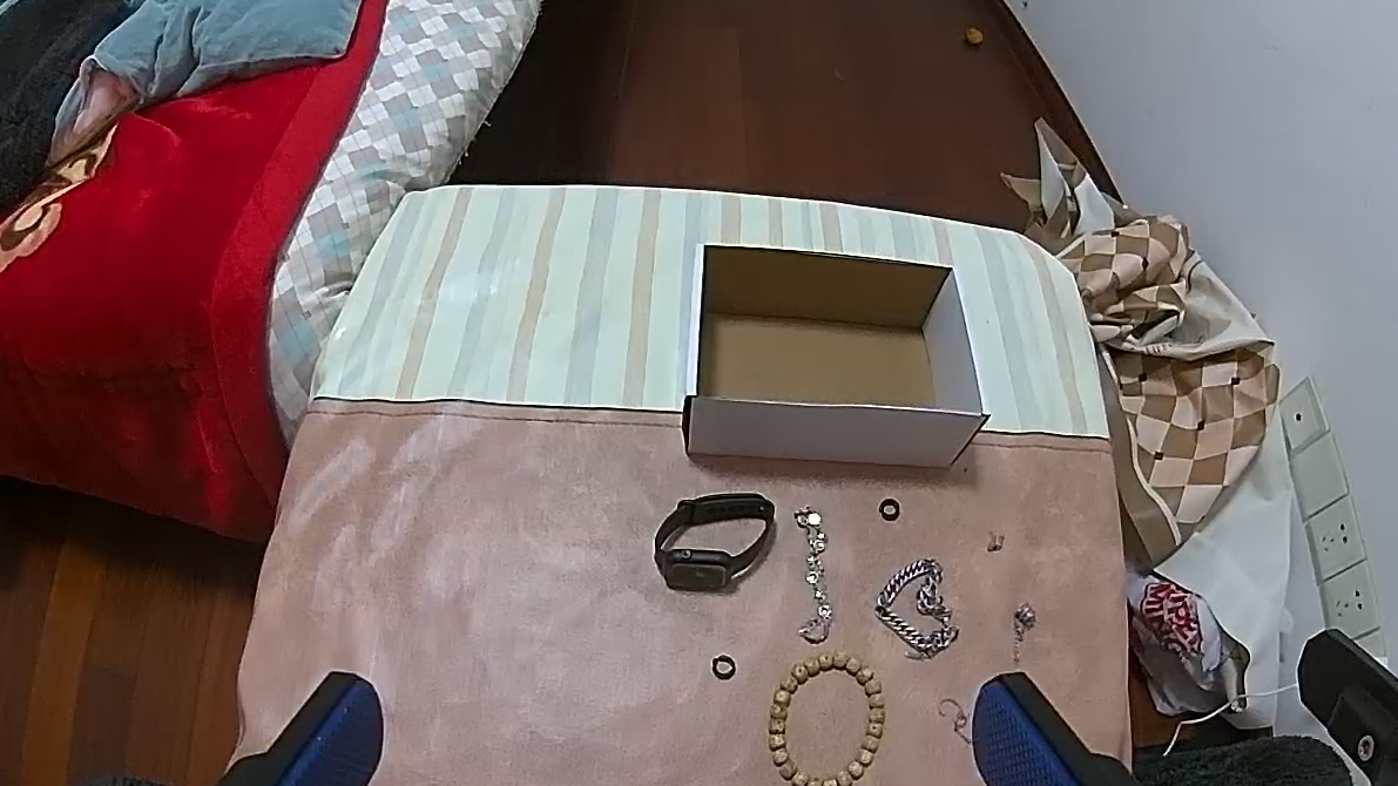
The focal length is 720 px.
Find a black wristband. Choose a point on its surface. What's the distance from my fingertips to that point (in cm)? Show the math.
Where the fingertips would meet: pixel (672, 653), depth ≈ 13.1 cm
Black wristband: pixel (683, 569), depth ≈ 41.0 cm
Ahead = object depth − fingertip depth = 41.0 − 13.1 = 27.9 cm
Right of the fingertips ≈ 0.6 cm
Down from the fingertips ≈ 2.5 cm
Straight-line distance = √(ahead² + right² + down²) = √(27.9² + 0.6² + 2.5²) = 28.0 cm
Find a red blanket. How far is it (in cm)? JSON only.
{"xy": [83, 346], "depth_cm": 47.6}
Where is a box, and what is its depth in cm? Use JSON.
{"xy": [815, 357], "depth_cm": 49.8}
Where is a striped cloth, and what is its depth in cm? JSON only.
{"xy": [488, 293], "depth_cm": 52.1}
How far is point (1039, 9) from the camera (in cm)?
135.4
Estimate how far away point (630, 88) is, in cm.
135.2
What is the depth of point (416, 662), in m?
0.40
